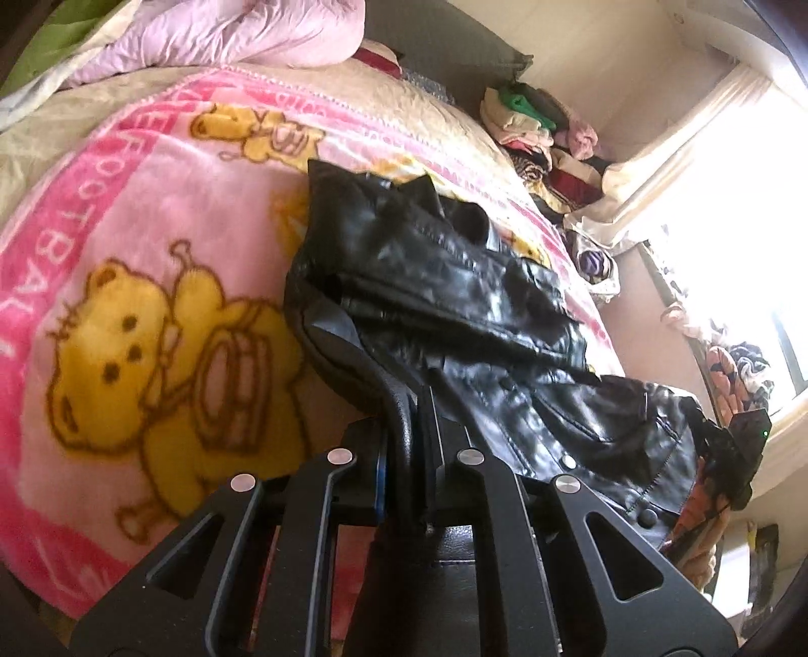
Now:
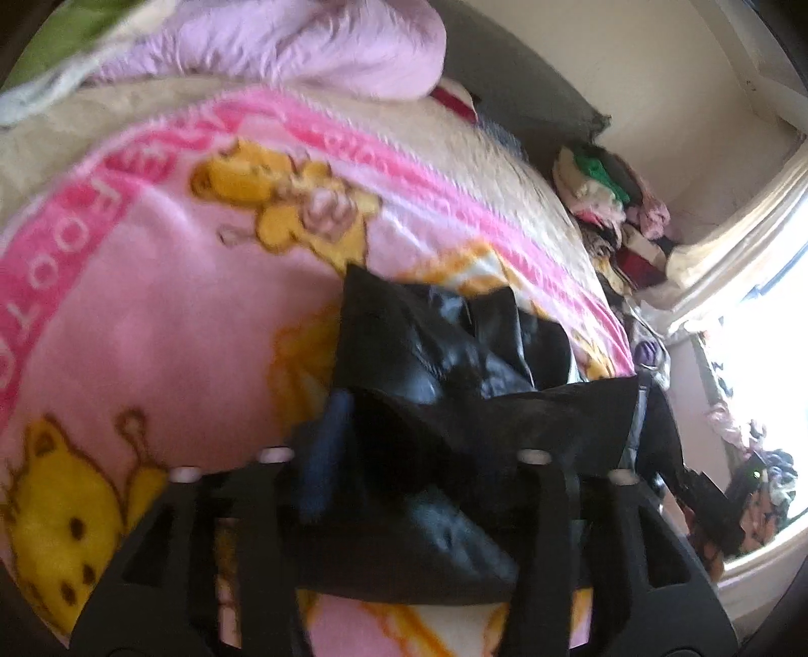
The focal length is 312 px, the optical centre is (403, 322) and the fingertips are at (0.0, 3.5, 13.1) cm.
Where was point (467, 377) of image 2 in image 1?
[396, 209]
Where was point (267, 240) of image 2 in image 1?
[252, 157]
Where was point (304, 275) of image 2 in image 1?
[280, 172]
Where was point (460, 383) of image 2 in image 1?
[391, 211]
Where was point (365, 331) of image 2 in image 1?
[325, 185]
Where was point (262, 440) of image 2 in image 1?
[269, 250]
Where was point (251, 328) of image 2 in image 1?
[253, 197]
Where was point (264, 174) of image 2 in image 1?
[242, 120]
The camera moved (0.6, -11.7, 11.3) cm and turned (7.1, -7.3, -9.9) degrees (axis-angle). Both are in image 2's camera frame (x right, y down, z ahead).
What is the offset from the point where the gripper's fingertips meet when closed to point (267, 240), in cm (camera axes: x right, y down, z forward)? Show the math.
In image 1: (252, 157)
Lens distortion: too large to triangulate
Depth ≈ 24.2 cm
Right of the camera ≈ -11.6 cm
Down from the camera ≈ -7.0 cm
From the fingertips = (right, down, depth) - fingertips = (-11.6, -7.0, 24.2) - (0.0, 3.5, 13.1) = (-11.6, -10.5, 11.1) cm
Would closing now pinch that exact spot? no
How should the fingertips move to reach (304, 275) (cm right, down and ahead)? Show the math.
In image 1: (280, 172)
Lens distortion: too large to triangulate
Depth ≈ 24.4 cm
Right of the camera ≈ -8.1 cm
Down from the camera ≈ -3.8 cm
From the fingertips = (right, down, depth) - fingertips = (-8.1, -3.8, 24.4) - (0.0, 3.5, 13.1) = (-8.1, -7.3, 11.3) cm
Would closing now pinch that exact spot? no
